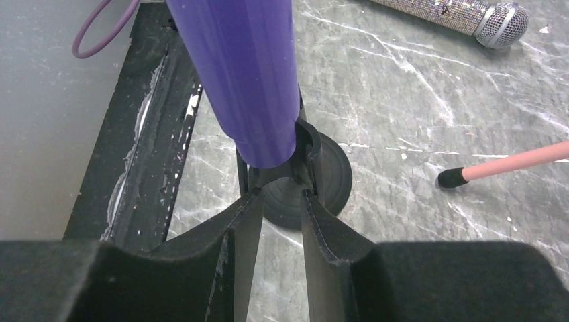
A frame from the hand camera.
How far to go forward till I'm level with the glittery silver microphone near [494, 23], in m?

Approx. 0.253 m.

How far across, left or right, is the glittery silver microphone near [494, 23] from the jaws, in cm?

Just about 24.1 cm to the right.

